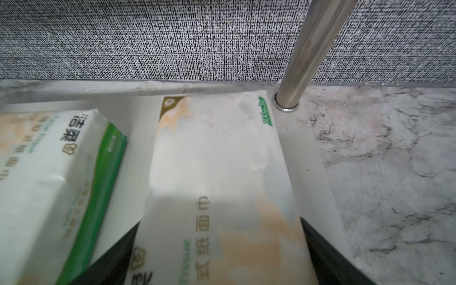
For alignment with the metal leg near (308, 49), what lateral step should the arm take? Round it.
For the metal leg near (308, 49): 0.06 meters right.
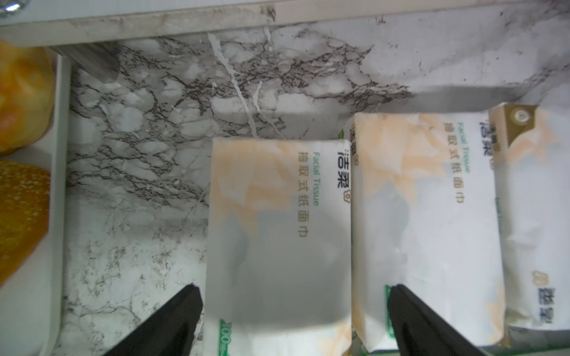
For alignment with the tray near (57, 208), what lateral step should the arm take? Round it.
For the tray near (57, 208): 0.18 meters left.
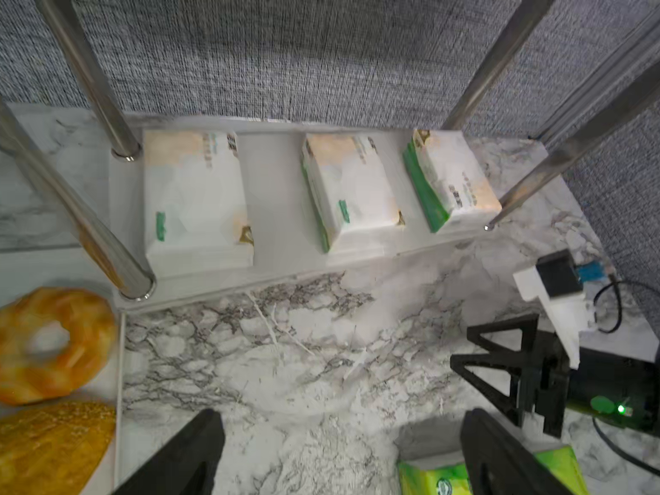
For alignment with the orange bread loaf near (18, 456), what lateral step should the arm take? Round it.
For the orange bread loaf near (18, 456): 0.24 meters left.
